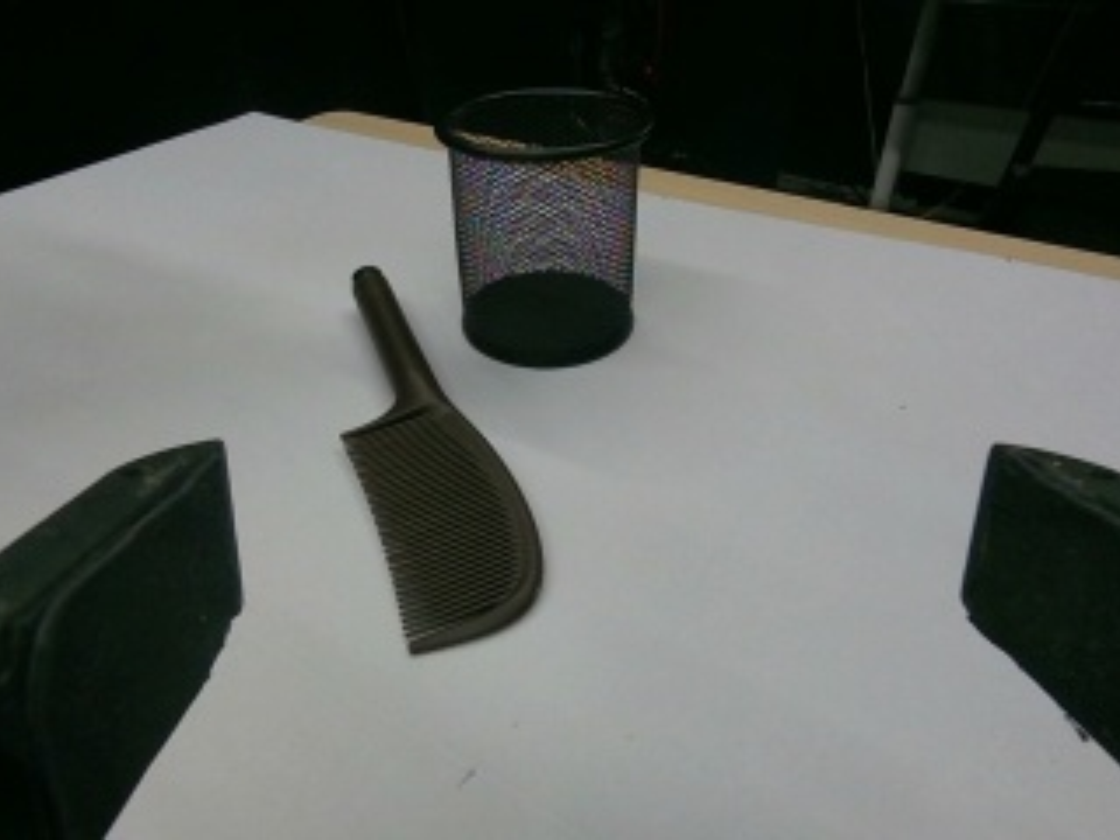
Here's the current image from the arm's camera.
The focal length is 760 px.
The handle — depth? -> 31.1 cm
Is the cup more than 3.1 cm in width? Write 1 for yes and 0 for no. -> 1
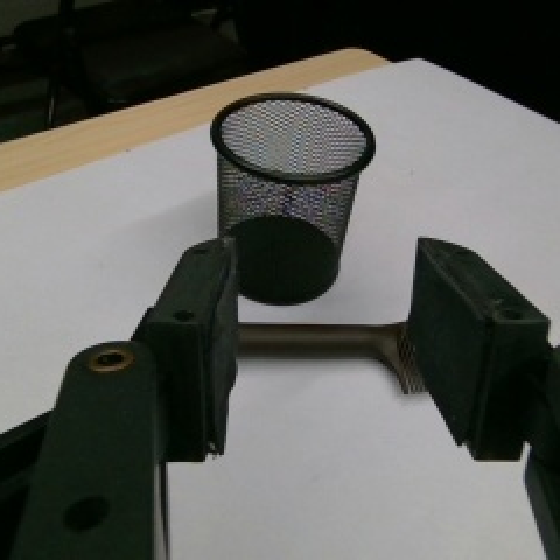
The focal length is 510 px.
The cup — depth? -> 32.6 cm
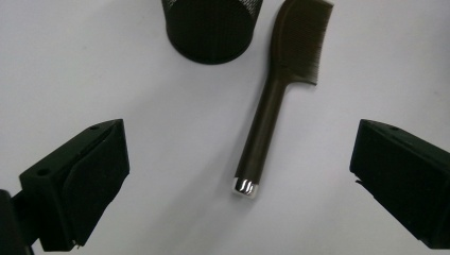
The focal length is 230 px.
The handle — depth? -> 16.4 cm
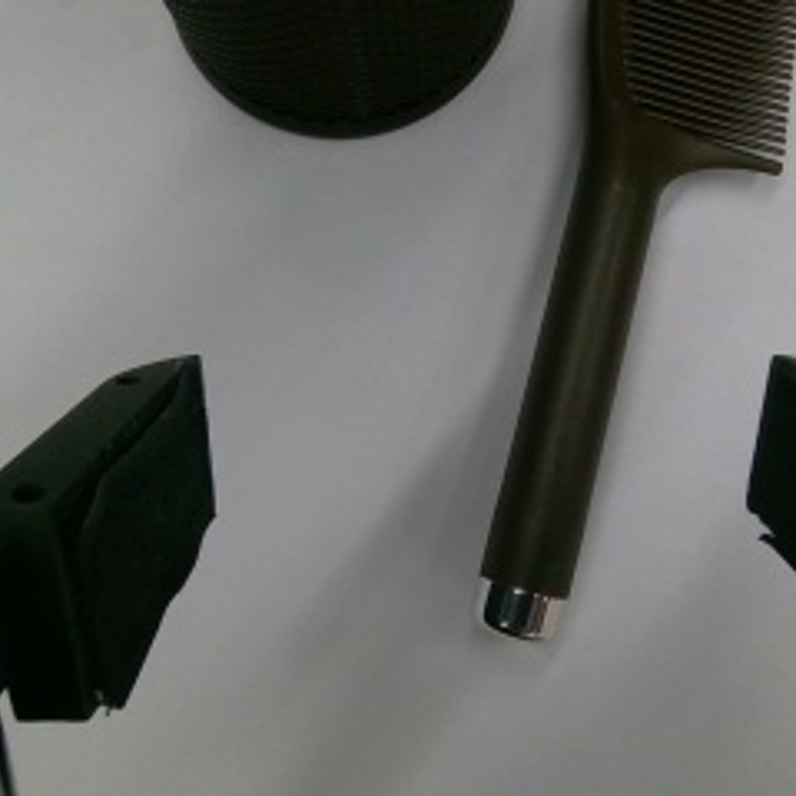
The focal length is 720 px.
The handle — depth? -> 14.5 cm
